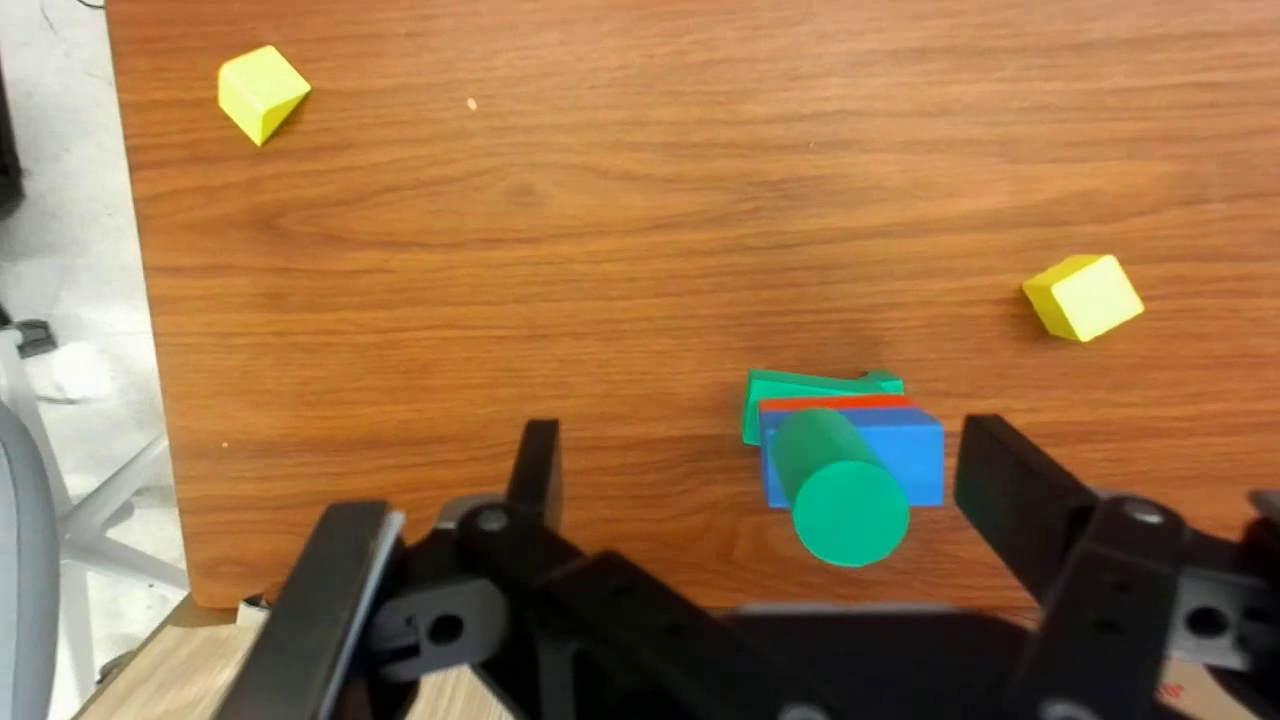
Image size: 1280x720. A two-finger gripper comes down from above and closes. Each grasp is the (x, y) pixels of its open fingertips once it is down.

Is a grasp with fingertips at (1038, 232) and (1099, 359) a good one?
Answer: Yes

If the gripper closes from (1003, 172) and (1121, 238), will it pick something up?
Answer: No

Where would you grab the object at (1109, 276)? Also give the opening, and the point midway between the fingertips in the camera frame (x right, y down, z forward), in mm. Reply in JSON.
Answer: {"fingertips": [[1019, 322], [1126, 265]], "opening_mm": 53, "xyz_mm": [202, -32, 344]}

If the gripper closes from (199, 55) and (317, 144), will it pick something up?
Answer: Yes

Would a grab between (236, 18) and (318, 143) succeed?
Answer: Yes

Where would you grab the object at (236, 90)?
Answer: [[208, 41], [314, 151]]

